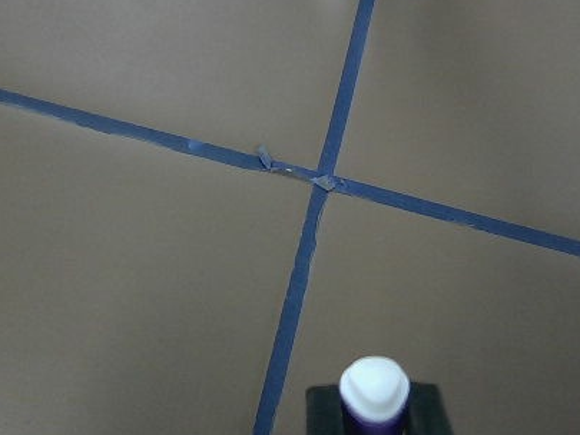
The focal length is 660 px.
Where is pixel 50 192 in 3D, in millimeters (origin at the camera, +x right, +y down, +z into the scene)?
(-130, -14, 367)

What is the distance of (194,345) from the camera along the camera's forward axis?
1.141 feet

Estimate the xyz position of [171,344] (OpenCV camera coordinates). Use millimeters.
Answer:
(-61, 65, 347)

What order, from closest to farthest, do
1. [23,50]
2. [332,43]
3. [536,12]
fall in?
1. [23,50]
2. [332,43]
3. [536,12]

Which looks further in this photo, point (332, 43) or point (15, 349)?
point (332, 43)

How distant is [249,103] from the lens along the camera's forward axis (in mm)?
403

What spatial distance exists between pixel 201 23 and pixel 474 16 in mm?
188

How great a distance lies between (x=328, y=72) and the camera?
419mm

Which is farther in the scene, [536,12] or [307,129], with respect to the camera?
[536,12]

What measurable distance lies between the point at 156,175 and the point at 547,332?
24.0cm

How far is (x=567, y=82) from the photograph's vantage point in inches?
17.41

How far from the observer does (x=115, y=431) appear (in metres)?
0.329

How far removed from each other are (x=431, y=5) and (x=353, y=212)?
0.555 ft

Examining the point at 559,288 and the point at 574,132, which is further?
the point at 574,132

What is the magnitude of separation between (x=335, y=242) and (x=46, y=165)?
16.6cm

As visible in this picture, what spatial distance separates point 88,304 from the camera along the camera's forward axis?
1.143 ft

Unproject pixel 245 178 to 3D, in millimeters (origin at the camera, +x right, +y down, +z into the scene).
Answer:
(-26, -23, 385)

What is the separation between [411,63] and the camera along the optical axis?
16.93 inches

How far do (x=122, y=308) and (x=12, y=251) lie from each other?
0.213 feet

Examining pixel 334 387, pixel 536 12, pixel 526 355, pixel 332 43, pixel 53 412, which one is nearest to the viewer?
pixel 334 387

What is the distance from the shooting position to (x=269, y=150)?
393 millimetres

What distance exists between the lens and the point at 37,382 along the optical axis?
33.2 centimetres

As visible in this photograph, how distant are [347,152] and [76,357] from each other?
0.617 ft
